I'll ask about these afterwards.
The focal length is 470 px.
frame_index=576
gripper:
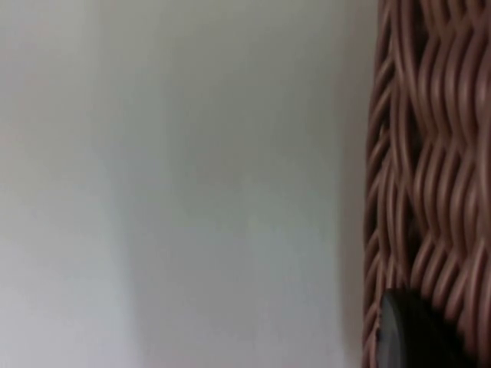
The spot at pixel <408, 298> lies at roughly 5.2 inches from the camera.
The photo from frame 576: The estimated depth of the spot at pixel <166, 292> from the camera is 7.6 inches.
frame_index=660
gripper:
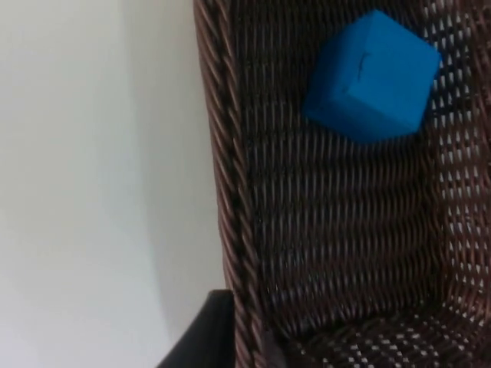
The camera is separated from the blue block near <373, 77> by 9.9 inches.
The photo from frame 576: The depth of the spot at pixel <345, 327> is 8.9 inches.
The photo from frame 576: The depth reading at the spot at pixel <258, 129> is 7.8 inches.
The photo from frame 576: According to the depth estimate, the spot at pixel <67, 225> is 7.0 inches from the camera.
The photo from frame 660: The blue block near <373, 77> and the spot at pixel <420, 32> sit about 4.0 inches from each other.
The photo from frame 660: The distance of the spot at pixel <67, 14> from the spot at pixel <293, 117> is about 5.7 inches.
